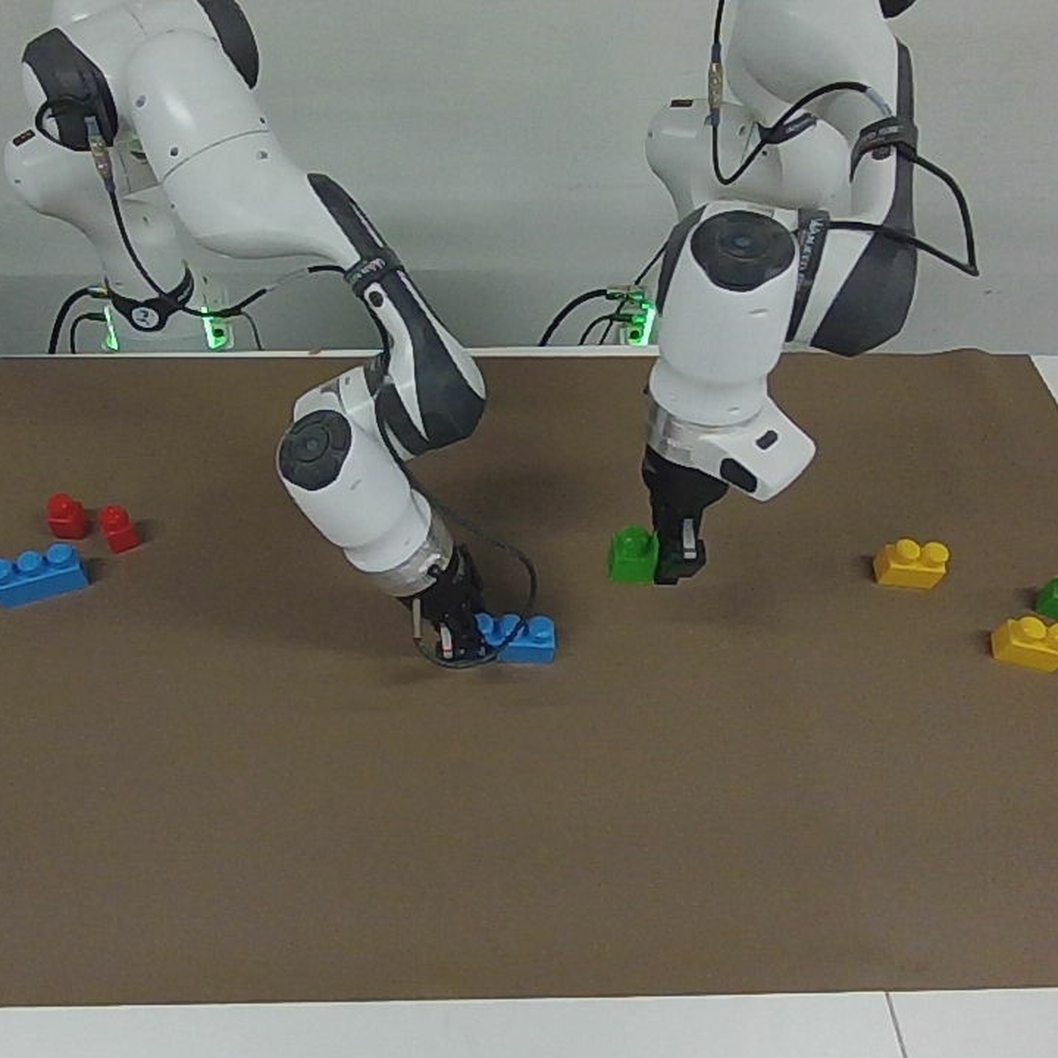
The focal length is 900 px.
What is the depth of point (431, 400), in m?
0.77
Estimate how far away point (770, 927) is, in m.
0.82
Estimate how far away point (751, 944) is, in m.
0.81
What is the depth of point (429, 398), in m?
0.77
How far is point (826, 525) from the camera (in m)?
1.08
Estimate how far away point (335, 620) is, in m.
1.00
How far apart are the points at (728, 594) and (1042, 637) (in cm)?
31.9
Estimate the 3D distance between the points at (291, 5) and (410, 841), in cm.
132.0
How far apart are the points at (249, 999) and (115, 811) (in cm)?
22.0
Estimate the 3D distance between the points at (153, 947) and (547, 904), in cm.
35.6
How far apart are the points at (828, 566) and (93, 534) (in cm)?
85.6
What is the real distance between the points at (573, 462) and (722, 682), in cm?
33.0
